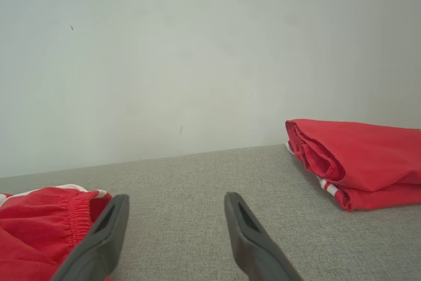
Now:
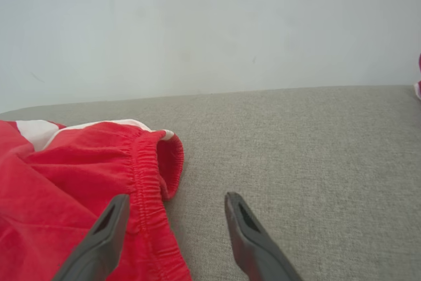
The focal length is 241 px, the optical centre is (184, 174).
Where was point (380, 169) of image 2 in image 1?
[259, 203]
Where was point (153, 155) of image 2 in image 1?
[86, 208]
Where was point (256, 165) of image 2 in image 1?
[175, 211]
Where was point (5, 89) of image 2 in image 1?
out of view
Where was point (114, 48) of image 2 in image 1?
[59, 126]
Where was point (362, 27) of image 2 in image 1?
[254, 105]
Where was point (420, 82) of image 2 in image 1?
[288, 141]
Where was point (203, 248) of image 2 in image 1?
[131, 279]
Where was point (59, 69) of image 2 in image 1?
[5, 145]
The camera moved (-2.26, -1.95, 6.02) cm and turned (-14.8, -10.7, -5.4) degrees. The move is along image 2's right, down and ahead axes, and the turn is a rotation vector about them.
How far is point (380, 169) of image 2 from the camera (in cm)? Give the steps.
In image 1: (259, 203)
Lens distortion: too large to triangulate
Estimated depth ~ 18.0 cm
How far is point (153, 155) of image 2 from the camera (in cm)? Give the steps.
In image 1: (86, 208)
Lens distortion: small
Without the rotation = (86, 208) rotated by (14.8, 10.7, 5.4) degrees = (136, 138)
Parallax in x = 136 - 153 = -17 px
Pixels from centre = 136 - 184 = -48 px
Depth = (focal length * move right - pixels from centre * move ahead) / parallax = (241 * (-2.26) - (-48) * 6.02) / (-17) = (-544.66 - (-288.96)) / (-17) = -255.7 / (-17) = 15.0 cm
